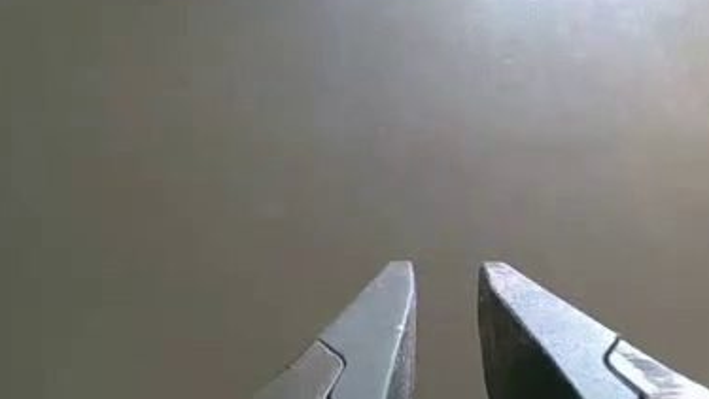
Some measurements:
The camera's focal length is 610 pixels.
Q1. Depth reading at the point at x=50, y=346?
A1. 7.4 inches

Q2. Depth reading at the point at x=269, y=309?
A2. 8.1 inches

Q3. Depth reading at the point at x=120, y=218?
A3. 8.2 inches

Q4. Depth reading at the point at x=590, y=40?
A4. 11.9 inches

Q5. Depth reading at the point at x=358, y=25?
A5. 10.7 inches

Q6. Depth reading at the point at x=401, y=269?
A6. 4.0 inches

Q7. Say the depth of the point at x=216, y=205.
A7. 8.5 inches

